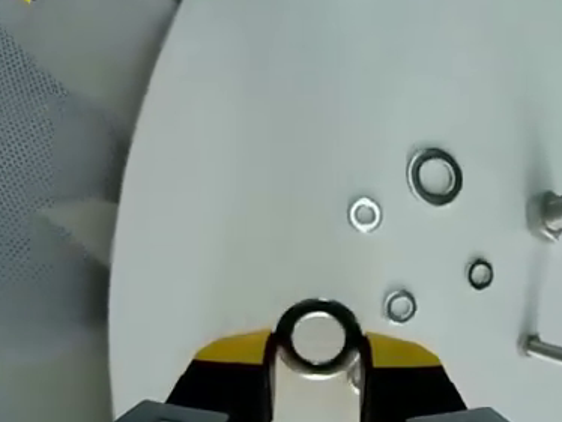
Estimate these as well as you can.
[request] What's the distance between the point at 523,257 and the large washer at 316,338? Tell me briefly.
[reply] They're about 13.6 cm apart.
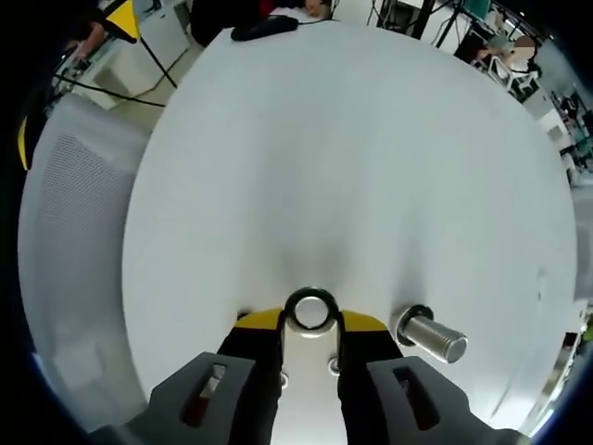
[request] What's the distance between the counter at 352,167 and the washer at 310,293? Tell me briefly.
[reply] They're about 10.3 cm apart.
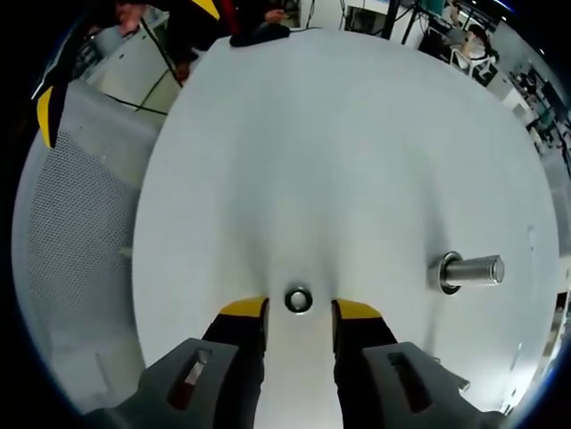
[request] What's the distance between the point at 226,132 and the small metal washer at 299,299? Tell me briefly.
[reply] They're about 15.9 cm apart.
